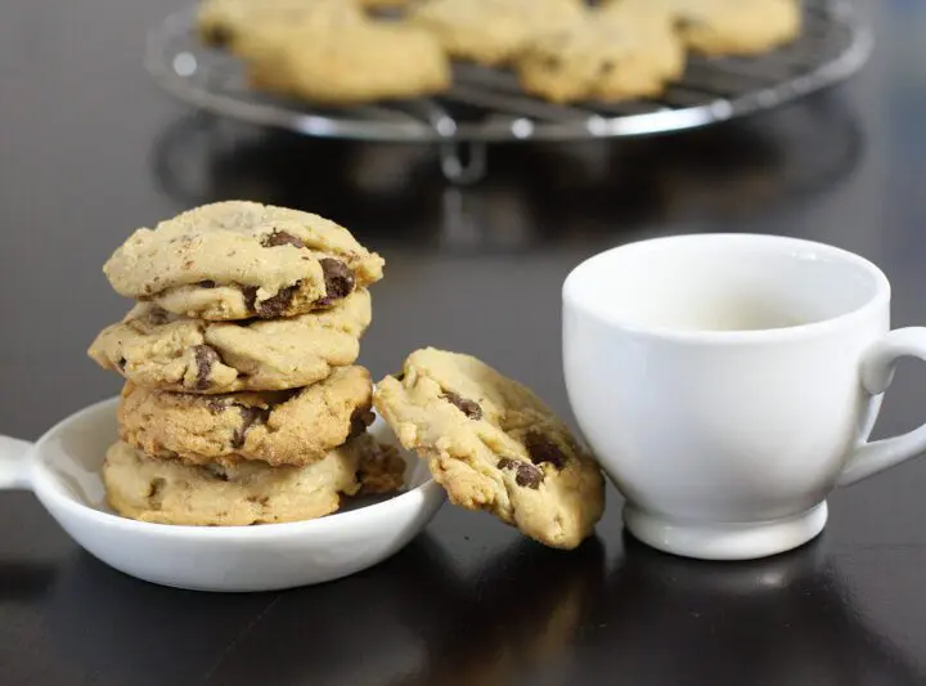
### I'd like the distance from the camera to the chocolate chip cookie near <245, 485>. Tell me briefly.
Somewhere near 56.6 cm.

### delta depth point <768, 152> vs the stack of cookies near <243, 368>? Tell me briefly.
Point <768, 152> sits 39.5 cm further back.

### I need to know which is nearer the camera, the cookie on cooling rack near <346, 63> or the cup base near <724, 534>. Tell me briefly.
Should be the cup base.

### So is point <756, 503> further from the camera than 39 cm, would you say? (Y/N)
Y.

